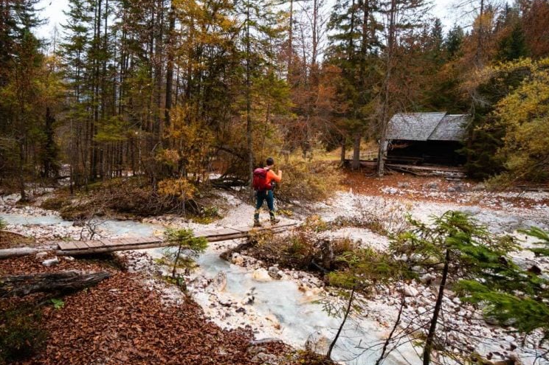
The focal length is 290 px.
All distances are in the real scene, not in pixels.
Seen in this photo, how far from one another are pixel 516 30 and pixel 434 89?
8.69 meters

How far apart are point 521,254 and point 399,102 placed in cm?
1383

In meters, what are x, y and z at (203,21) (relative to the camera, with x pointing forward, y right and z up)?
(10.51, -2.78, 6.22)

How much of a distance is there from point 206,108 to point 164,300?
380 inches

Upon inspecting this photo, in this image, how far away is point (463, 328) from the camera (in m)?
5.55

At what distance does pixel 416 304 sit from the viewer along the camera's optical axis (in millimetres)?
6137

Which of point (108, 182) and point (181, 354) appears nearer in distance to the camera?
point (181, 354)

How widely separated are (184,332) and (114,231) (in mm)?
6358

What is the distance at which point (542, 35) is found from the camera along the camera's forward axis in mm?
27797

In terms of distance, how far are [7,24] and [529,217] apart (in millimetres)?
18556

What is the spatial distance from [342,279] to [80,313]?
3.81 meters

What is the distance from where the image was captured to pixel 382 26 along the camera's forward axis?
2065cm

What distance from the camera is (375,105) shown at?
20.8 meters

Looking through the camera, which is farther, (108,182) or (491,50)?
(491,50)

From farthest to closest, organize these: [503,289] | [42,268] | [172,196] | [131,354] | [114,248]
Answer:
[172,196], [114,248], [42,268], [131,354], [503,289]

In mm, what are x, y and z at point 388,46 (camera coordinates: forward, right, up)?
(20514, 7778, 9545)

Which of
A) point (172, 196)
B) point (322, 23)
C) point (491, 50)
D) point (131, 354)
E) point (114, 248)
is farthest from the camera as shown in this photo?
point (491, 50)

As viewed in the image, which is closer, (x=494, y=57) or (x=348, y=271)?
(x=348, y=271)

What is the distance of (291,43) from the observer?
1822 cm

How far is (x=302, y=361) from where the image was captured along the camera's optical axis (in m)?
3.92

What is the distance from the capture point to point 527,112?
13.8m

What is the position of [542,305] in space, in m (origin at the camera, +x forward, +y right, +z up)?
(1.92, 1.55, -0.71)

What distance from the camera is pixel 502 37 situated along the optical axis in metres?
24.2
